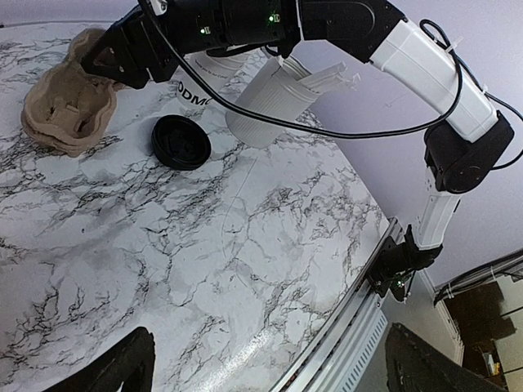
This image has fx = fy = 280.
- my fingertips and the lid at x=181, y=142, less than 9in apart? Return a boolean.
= false
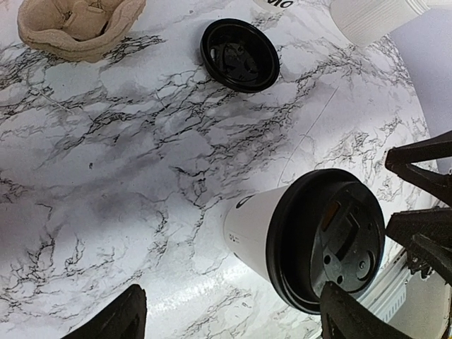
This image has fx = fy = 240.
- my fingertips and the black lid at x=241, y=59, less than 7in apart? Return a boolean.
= false
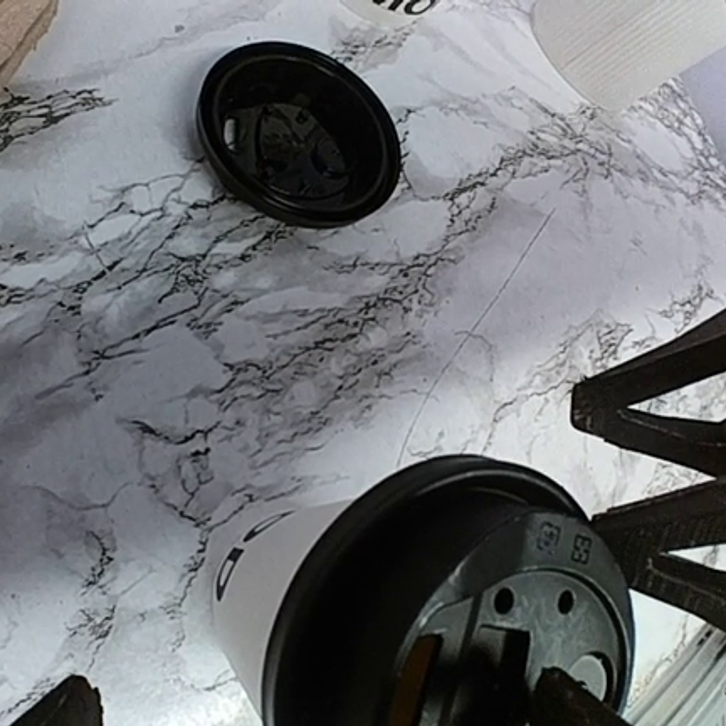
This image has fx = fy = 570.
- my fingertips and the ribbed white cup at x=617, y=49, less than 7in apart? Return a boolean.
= false
